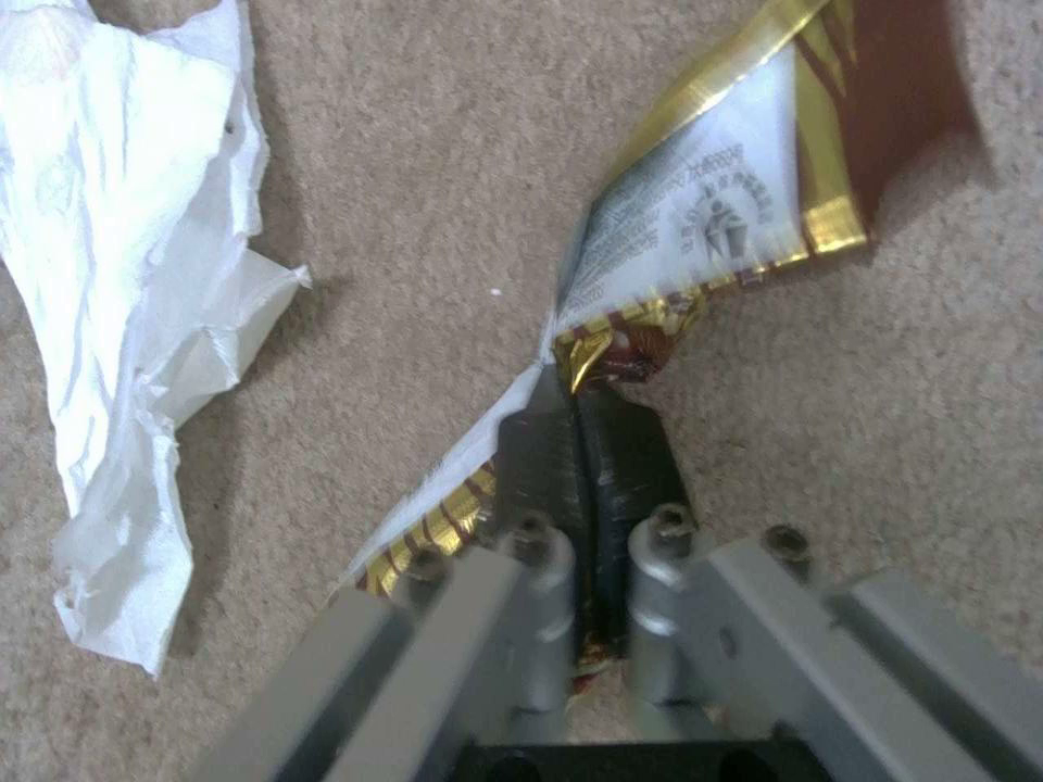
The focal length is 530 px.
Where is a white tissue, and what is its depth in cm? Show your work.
Location: (136, 150)
Edges: (38, 343), (287, 305)
Size in pixels = √((287 - 38)² + (343 - 305)²) = 252 px
Actual size ≈ 5.9 cm
Depth = focal length × actual size / size in pixels = 530 × 5.9 / 252 = 12.4 cm
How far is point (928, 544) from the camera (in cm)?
12.3
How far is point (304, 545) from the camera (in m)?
0.13
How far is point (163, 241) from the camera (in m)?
0.12
